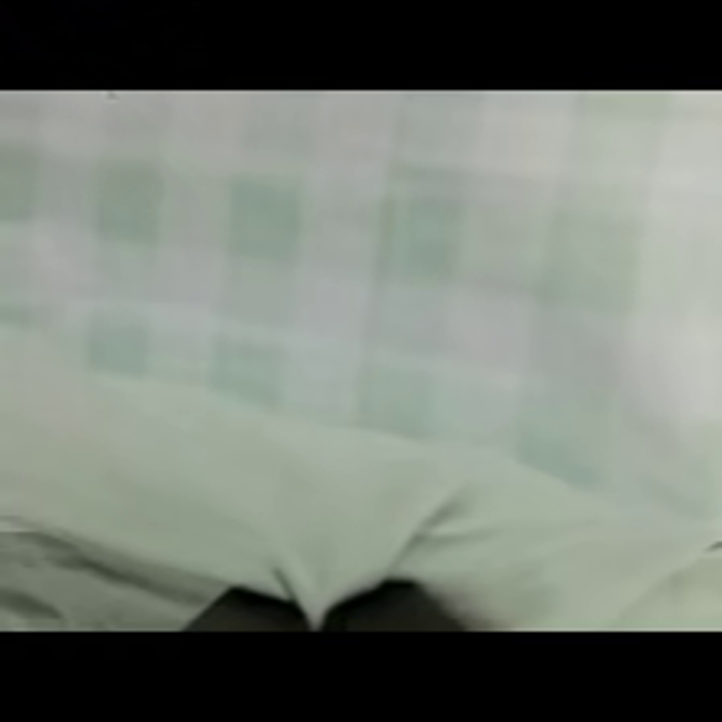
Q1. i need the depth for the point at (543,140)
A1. About 13.4 inches

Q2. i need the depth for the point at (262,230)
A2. About 15.2 inches

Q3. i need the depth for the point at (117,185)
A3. About 16.0 inches

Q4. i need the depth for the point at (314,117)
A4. About 14.6 inches

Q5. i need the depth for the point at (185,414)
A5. About 16.1 inches

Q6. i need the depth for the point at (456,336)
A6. About 14.2 inches

